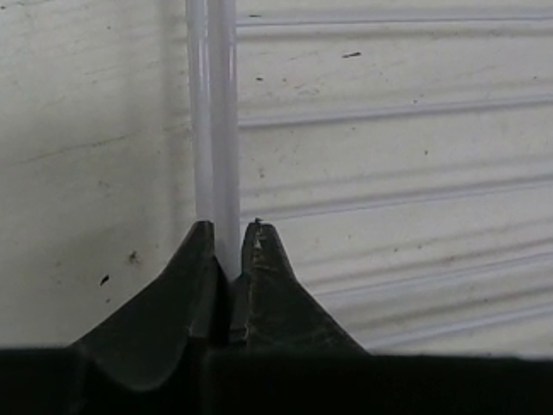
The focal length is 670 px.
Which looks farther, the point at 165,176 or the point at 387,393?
the point at 165,176

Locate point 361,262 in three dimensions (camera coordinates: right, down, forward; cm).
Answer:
(3.2, 2.1, 25.8)

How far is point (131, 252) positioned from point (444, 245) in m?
0.126

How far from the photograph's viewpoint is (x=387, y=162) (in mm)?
251

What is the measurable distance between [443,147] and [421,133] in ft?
0.040

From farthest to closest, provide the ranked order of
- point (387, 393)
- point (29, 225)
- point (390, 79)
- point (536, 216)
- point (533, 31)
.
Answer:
point (536, 216) > point (533, 31) > point (390, 79) > point (29, 225) > point (387, 393)

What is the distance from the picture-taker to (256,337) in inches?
3.35

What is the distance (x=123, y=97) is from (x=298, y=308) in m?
0.132

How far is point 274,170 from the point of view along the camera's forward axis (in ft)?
0.766

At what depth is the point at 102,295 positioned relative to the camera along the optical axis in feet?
0.723

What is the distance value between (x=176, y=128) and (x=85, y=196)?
0.036 metres

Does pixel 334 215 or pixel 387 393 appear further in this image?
pixel 334 215

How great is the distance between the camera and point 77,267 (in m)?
0.215

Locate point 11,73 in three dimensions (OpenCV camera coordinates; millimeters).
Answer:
(-78, -39, 192)

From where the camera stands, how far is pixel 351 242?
253mm

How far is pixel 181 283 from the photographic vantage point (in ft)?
0.347

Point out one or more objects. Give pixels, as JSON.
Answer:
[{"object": "border wire", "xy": [210, 5]}]

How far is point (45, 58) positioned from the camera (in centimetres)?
19.5
